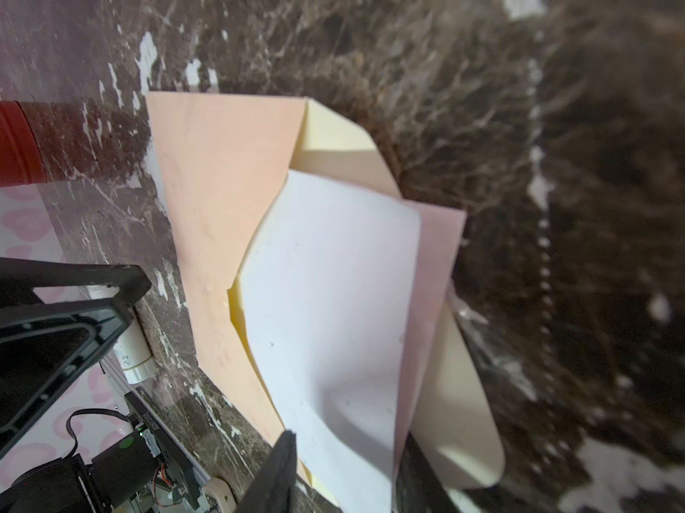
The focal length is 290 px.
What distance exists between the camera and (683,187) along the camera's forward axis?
0.140ft

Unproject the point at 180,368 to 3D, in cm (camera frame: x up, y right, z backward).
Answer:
(-8.7, -13.4, -23.9)

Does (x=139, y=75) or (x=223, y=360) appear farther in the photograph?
(x=223, y=360)

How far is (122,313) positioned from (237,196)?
0.268 ft

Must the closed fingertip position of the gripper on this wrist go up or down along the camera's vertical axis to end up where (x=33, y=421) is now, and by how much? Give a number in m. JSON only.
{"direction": "down", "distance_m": 0.018}

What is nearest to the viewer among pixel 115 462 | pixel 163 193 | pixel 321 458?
pixel 321 458

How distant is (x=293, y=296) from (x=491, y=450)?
7.1cm

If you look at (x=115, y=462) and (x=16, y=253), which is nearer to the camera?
(x=115, y=462)

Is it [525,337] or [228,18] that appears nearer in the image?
[525,337]

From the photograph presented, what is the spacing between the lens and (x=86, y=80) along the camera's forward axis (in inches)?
7.14

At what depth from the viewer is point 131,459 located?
13.80 inches

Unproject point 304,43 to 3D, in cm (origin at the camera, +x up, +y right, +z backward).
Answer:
(5.2, -1.0, -7.6)

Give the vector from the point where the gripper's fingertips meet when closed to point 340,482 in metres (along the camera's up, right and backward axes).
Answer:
(-0.034, 0.000, -0.021)

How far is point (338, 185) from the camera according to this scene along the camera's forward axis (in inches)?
3.04

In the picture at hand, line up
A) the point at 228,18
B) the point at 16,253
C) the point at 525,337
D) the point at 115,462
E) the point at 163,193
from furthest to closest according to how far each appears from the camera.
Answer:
the point at 16,253 > the point at 115,462 > the point at 163,193 > the point at 228,18 > the point at 525,337

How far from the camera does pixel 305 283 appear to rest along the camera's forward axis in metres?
0.10

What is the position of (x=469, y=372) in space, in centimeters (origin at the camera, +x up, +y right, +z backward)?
(-2.8, 3.2, -7.3)

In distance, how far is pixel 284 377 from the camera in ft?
0.41

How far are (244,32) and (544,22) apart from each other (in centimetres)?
8.0

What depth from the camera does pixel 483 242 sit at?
0.06 meters

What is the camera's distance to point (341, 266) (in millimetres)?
83

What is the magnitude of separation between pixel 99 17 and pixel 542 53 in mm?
199

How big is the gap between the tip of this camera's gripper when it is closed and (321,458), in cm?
4.0

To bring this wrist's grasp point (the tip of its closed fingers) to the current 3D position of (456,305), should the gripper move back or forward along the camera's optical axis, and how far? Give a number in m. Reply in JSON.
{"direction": "back", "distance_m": 0.024}

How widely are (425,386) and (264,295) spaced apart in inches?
2.65

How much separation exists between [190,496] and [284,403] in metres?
0.31

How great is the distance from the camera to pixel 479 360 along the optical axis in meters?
0.07
